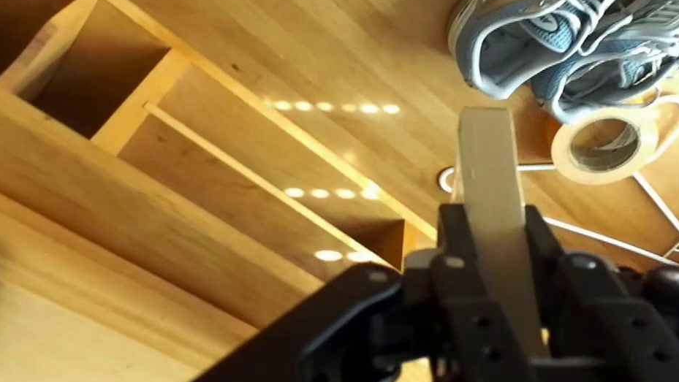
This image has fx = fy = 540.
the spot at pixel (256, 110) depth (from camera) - 49 centimetres
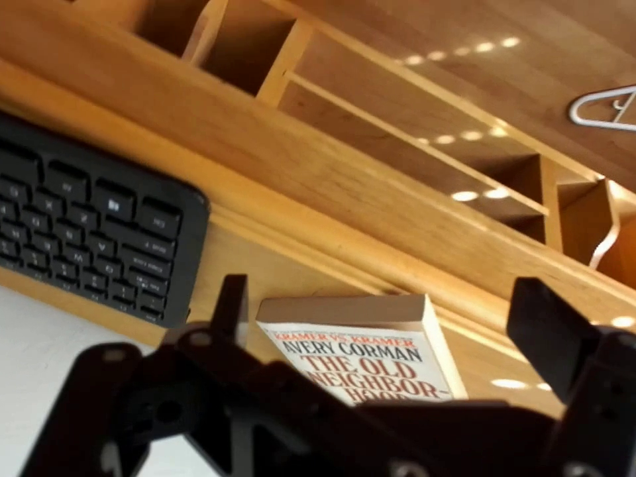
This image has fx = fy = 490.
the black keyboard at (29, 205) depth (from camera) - 26 centimetres
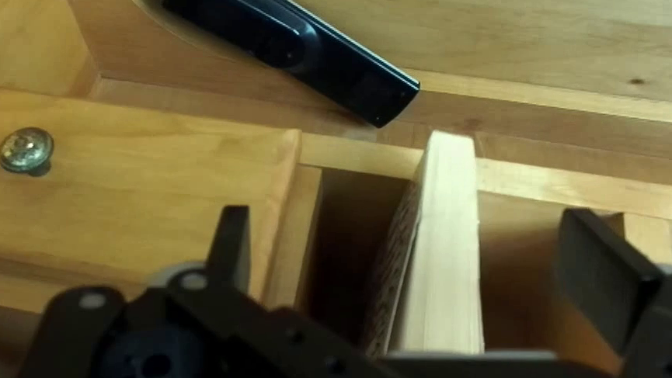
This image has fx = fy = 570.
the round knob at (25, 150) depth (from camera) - 22 centimetres
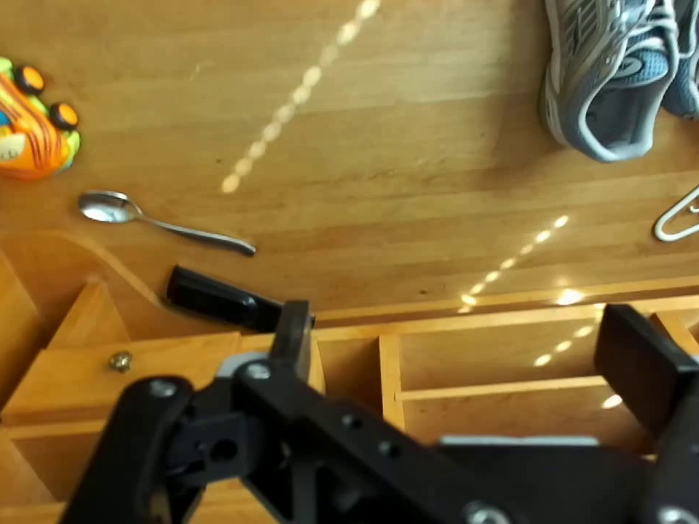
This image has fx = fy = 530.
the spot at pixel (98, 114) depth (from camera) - 57 centimetres
